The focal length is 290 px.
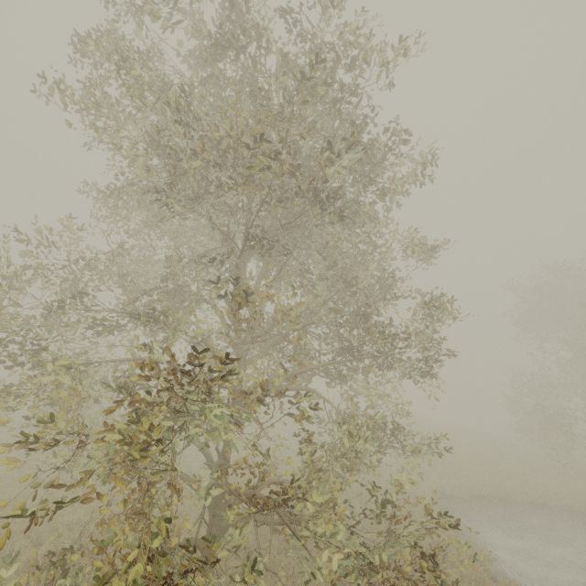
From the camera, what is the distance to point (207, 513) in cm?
1205

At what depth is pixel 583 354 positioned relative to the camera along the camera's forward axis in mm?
20375

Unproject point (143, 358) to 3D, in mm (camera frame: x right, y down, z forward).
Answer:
(-3559, 1556, 6965)

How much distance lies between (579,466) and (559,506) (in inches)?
500

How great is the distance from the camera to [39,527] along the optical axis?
929cm

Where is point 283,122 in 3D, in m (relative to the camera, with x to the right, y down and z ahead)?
(-0.19, -3.36, 5.77)

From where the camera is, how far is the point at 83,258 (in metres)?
7.18

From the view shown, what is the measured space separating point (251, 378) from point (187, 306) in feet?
15.5

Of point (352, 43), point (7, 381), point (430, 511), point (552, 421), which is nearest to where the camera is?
point (352, 43)

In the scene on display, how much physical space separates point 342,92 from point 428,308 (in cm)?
510

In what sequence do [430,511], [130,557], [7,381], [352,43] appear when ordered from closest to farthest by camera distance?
[130,557] < [352,43] < [430,511] < [7,381]

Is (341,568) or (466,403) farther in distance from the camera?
(466,403)

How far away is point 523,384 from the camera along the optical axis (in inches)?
1128

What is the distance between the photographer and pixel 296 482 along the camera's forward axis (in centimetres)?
465

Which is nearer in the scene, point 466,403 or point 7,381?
point 7,381

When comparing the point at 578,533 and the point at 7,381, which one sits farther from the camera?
the point at 7,381

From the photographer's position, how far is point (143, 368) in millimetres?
3229

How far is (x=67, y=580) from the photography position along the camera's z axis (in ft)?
15.8

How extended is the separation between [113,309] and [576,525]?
2406 centimetres

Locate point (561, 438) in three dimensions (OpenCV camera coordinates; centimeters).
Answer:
(1899, 1025, 2070)

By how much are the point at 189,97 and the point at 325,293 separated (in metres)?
5.49

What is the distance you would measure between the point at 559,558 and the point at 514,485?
21.0 ft
